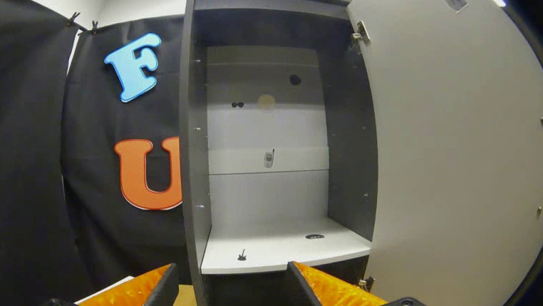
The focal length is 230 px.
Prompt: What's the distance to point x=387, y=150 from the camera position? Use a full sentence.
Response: Point x=387, y=150 is at a depth of 36.9 cm.

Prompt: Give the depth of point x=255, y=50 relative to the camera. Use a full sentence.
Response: In camera coordinates, point x=255, y=50 has a depth of 64.6 cm.

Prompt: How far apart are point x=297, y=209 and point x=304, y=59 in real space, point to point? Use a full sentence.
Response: Measured point to point, point x=297, y=209 and point x=304, y=59 are 52.0 cm apart.

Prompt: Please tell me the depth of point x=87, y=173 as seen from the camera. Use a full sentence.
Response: The range from the camera to point x=87, y=173 is 64.2 cm.

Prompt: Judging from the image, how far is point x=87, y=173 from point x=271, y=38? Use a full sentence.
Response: Between point x=87, y=173 and point x=271, y=38, the distance is 82.5 cm.

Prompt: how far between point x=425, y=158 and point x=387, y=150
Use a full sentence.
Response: Point x=425, y=158 and point x=387, y=150 sit about 9.6 cm from each other.

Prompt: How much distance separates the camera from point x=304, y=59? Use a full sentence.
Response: As far as I can tell, point x=304, y=59 is 67.3 cm from the camera.

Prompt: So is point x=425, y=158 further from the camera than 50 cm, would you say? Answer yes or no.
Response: No.

